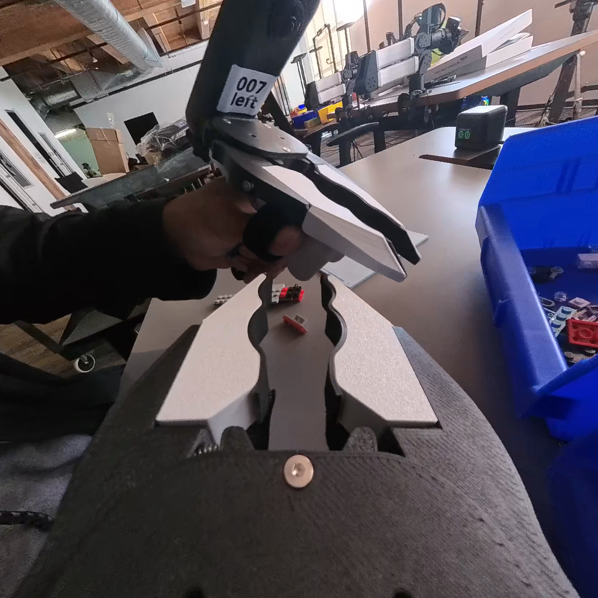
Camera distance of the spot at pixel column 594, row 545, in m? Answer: Its depth is about 0.076 m.
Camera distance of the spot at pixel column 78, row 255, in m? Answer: 0.222 m or so.
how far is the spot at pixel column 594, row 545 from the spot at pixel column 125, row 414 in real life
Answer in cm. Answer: It comes to 14.1 cm.
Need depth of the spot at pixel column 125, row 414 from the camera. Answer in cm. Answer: About 6.3 cm.
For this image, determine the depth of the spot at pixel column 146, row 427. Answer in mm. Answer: Approximately 61 mm.
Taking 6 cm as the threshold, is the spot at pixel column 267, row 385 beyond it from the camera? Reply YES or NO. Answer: YES
